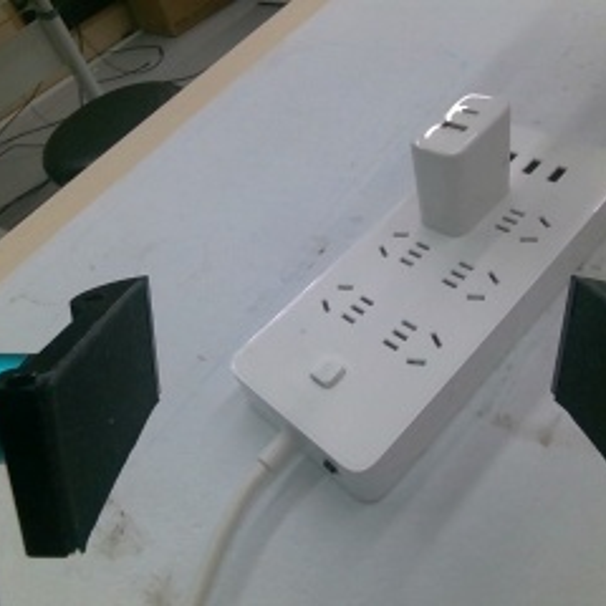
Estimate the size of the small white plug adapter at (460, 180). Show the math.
Physical span ≈ 6.2 cm
Endpoints: (460, 99), (460, 233)
Span in the image = 233 − 99 = 134 px
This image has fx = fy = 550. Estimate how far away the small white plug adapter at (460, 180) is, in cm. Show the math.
Distance = focal length × physical span / span in the image = 550 × 6.2 / 134 = 25.4 cm
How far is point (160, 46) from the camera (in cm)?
250.8
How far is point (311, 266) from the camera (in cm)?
32.3
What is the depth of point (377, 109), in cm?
41.4
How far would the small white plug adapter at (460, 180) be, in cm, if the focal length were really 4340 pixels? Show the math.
Distance = focal length × physical span / span in the image = 4340 × 6.2 / 134 = 200.8 cm
